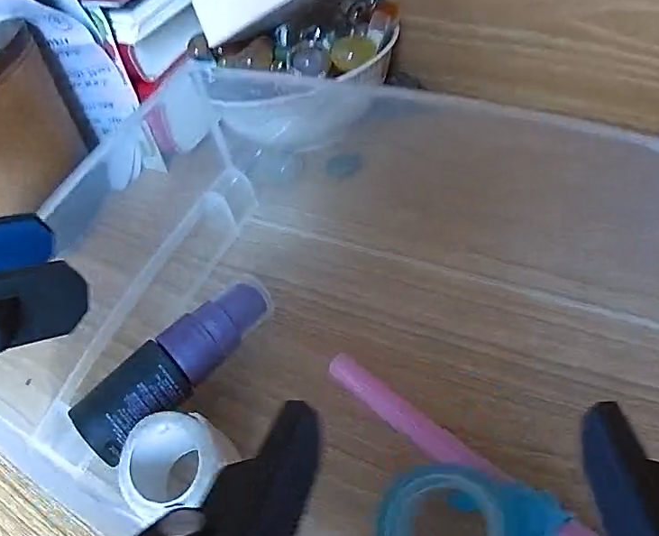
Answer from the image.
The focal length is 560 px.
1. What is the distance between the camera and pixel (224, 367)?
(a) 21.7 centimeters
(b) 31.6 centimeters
a
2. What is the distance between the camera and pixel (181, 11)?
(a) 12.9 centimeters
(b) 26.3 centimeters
b
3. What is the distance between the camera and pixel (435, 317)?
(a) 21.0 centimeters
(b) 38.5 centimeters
a
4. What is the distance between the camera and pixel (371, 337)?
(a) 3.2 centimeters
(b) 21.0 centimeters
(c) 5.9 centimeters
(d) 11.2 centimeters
b
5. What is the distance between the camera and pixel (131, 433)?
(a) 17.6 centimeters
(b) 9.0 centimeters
a
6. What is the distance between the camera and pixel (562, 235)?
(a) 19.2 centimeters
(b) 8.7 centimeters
a
